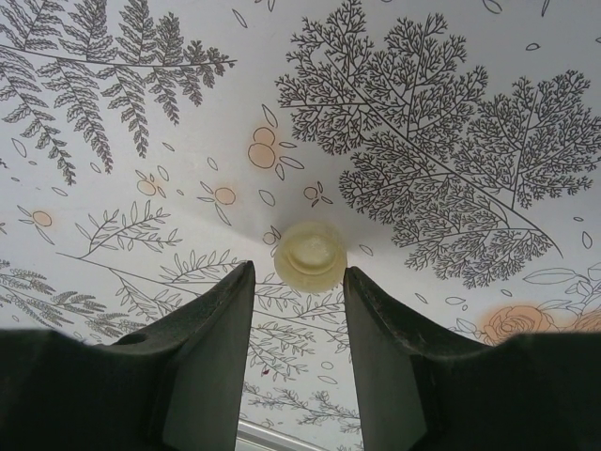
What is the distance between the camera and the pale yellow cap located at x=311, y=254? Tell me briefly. It's 157 millimetres away.
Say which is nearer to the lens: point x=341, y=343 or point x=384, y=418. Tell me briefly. Point x=384, y=418, by the look of it.
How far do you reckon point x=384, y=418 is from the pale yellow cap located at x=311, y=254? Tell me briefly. Somewhere around 86 millimetres.
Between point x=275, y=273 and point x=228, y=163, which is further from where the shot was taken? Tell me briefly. I think point x=275, y=273.
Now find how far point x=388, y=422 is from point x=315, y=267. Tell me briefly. I'd say 87 millimetres.
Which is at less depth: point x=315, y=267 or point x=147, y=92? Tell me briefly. point x=147, y=92
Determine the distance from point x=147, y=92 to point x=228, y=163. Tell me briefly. It comes to 39 millimetres.
